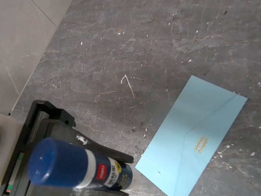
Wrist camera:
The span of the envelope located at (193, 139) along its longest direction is 220 mm.
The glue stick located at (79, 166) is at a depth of 96 mm.
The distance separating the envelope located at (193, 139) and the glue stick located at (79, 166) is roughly 260 mm.
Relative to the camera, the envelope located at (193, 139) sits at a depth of 305 mm.
